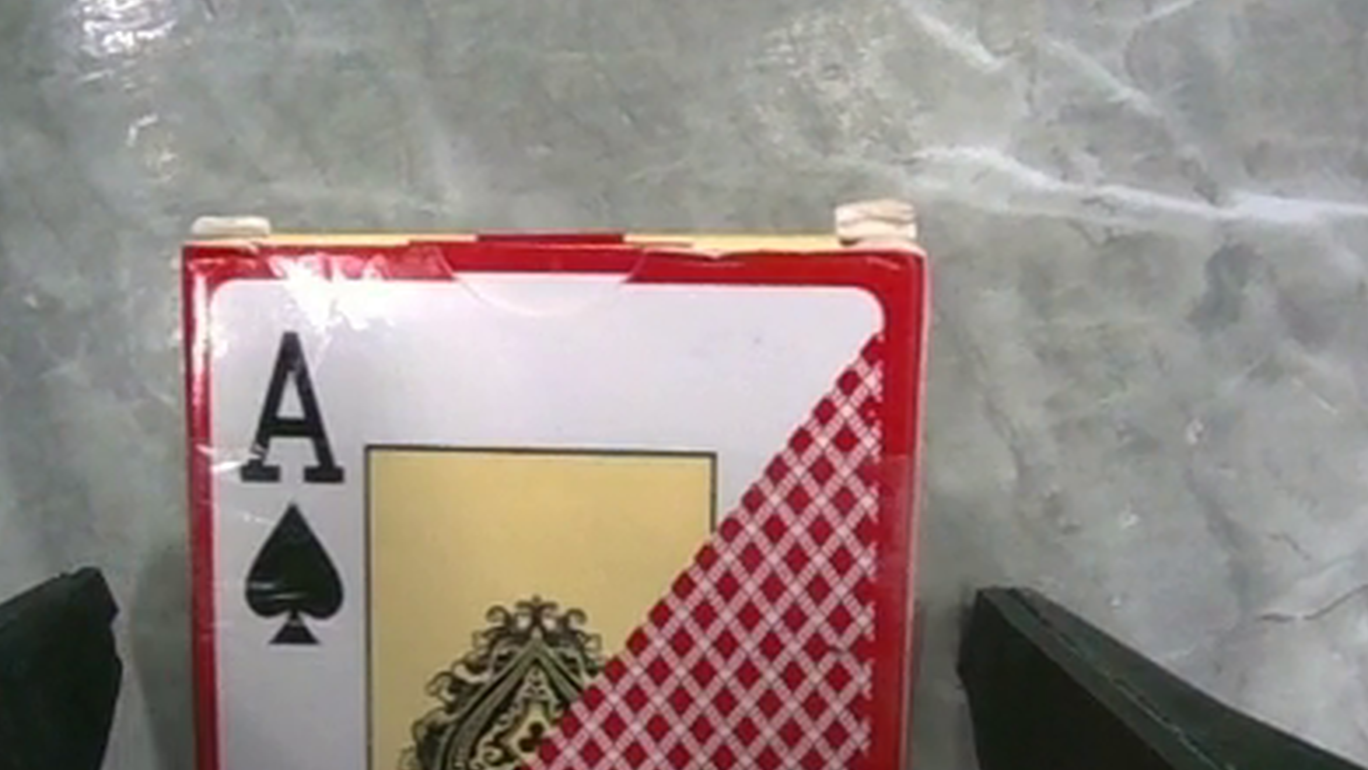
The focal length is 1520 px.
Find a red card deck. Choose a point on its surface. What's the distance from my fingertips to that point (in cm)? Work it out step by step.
Where the fingertips would meet: at (531, 621), depth ≈ 14.9 cm
Red card deck: at (558, 439), depth ≈ 13.3 cm
Forward = object depth - fingertip depth = 13.3 - 14.9 = -1.6 cm
Right of the fingertips ≈ 0.3 cm
Down from the fingertips ≈ -1.8 cm
Total distance = √(forward² + right² + down²) = √((-1.6)² + 0.3² + (-1.8)²) = 2.4 cm
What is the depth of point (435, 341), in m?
0.13
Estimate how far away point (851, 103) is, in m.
0.15
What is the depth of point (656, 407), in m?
0.13
